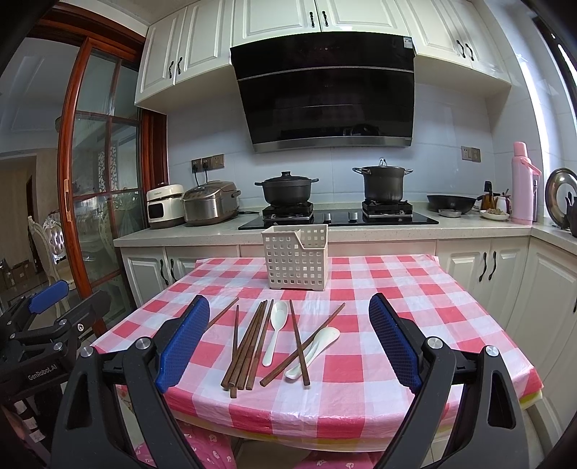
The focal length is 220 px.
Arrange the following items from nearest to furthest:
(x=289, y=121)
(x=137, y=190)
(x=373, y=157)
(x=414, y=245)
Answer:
1. (x=414, y=245)
2. (x=289, y=121)
3. (x=373, y=157)
4. (x=137, y=190)

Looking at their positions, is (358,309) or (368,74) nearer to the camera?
(358,309)

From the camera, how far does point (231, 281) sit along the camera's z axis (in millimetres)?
621

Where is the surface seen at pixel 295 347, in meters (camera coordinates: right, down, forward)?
(0.009, 0.178, 0.336)

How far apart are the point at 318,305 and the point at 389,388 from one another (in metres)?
0.25

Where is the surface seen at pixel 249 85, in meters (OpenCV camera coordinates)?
(-0.209, -0.781, 0.931)

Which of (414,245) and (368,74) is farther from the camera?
(368,74)

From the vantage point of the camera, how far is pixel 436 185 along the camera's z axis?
115.1 centimetres

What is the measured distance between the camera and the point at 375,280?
54.6cm

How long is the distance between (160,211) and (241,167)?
574mm

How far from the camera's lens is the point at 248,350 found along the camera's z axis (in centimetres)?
32.6

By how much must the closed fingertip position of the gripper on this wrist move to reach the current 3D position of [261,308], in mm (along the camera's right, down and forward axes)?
(-61, 113, 330)

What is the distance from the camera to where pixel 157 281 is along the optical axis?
96.3 cm

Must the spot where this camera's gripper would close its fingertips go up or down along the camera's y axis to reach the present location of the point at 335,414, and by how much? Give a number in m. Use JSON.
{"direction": "down", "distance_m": 0.172}

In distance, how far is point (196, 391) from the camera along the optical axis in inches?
9.40

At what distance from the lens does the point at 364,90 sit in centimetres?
88.9

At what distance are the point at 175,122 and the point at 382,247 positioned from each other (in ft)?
5.24

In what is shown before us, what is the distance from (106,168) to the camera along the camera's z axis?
3.245ft

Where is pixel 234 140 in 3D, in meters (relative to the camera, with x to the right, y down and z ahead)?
(-0.358, -0.634, 1.308)

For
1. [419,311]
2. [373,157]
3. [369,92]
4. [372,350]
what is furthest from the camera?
[373,157]

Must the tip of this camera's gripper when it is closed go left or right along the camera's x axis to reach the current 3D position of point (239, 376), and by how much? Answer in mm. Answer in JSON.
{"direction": "left", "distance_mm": 73}

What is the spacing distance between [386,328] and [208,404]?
0.27 meters

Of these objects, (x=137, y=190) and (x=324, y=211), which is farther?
(x=137, y=190)

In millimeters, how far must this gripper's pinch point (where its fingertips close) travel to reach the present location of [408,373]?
80

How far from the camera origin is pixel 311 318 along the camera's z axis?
414mm

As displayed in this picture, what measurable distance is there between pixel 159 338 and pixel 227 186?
3.714ft

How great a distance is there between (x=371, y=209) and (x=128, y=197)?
5.217ft
